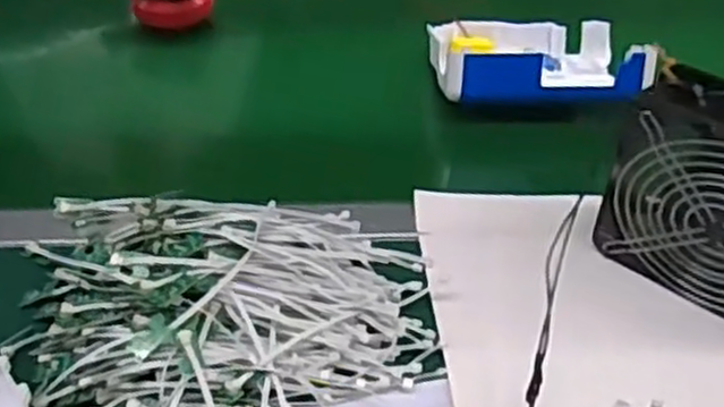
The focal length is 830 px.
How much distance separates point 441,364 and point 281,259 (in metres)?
0.127

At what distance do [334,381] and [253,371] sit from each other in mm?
52

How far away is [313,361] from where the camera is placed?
1.779 feet

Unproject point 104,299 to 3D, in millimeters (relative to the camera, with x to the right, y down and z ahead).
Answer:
(-174, 65, 552)

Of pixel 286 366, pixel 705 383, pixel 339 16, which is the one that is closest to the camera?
pixel 286 366

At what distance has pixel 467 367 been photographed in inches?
21.82

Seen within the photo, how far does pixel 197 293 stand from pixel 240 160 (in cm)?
112.8

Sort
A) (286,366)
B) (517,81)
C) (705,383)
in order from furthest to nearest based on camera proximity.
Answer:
1. (517,81)
2. (705,383)
3. (286,366)

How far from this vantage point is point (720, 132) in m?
0.577

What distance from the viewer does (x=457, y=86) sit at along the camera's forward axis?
0.748 metres

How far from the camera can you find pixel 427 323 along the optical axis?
594mm

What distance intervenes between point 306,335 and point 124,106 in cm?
98.2

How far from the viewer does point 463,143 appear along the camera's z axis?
79.5cm

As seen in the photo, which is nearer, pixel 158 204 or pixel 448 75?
pixel 158 204

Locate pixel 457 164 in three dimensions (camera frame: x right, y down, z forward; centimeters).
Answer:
(8.8, -3.8, 80.4)

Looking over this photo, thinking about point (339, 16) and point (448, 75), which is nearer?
point (448, 75)

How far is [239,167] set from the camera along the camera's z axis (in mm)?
1659

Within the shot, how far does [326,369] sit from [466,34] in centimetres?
42.8

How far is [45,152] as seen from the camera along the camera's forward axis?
4.346 ft

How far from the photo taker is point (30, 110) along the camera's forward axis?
4.144 ft

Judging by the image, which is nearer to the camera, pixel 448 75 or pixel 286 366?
pixel 286 366

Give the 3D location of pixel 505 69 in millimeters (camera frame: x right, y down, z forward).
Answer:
(125, -118, 741)

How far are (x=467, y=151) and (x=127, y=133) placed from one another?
84.7cm
